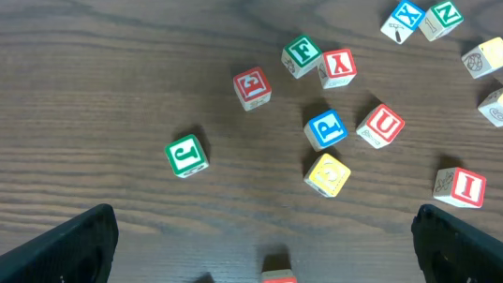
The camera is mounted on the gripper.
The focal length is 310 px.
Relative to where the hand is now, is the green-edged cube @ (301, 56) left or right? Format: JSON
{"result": "right"}
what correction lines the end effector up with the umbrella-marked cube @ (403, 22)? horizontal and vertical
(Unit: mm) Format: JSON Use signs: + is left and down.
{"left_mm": -154, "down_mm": -18}
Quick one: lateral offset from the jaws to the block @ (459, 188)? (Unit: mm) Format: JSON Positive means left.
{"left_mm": -186}
